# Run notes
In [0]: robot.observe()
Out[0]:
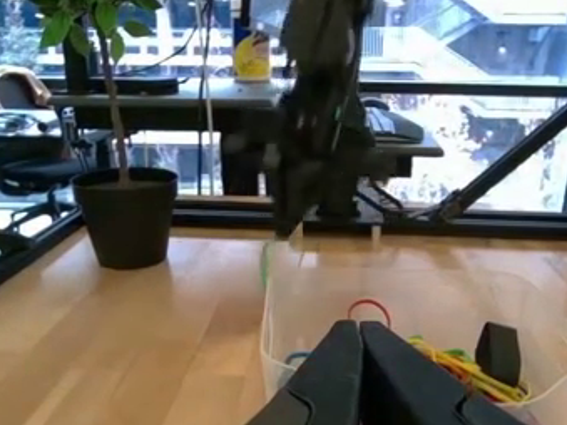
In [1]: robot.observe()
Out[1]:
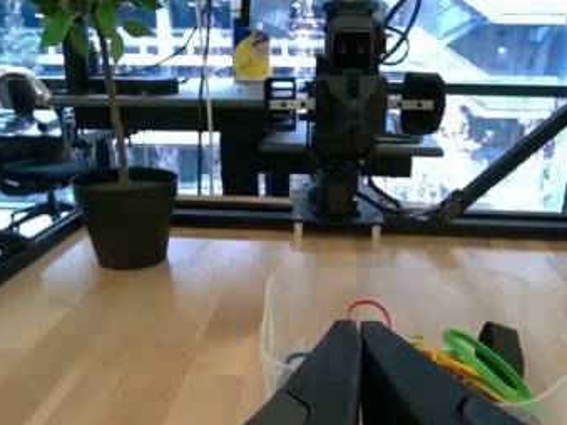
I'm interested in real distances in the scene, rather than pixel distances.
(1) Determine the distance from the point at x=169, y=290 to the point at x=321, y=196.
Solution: ~26.9cm
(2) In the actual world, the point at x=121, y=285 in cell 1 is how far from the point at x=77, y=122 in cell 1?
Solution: I get 69.9cm.
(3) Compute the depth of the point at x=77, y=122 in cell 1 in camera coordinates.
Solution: I'd say 116.8cm.
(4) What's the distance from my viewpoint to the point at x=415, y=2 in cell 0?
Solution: Its depth is about 263.1cm.
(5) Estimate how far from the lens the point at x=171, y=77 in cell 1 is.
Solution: The camera is 127.5cm from the point at x=171, y=77 in cell 1.
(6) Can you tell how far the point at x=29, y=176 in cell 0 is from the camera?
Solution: Around 253.8cm.
